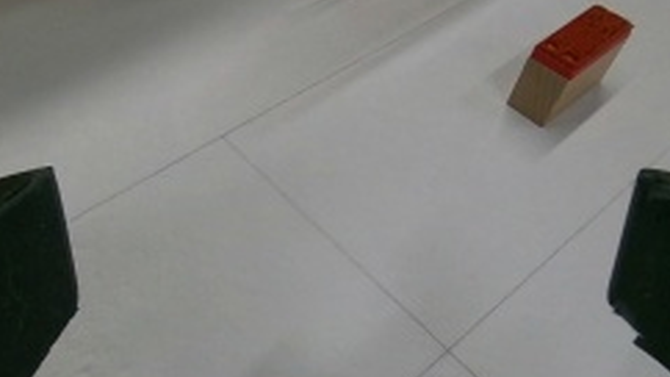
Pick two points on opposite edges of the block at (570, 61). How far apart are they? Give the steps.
Actual size ≈ 4.3 cm
Edge pixels: (511, 108), (625, 20)
Apparent size = √((625 − 511)² + (108 − 20)²) = 144 px
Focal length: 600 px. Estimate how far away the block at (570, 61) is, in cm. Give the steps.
Depth = focal length × actual size / apparent size = 600 × 4.3 / 144 = 17.9 cm
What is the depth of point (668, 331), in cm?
8.2
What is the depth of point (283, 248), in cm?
15.9
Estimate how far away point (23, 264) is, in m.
0.080
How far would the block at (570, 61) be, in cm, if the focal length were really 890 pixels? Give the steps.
Depth = focal length × actual size / apparent size = 890 × 4.3 / 144 = 26.6 cm
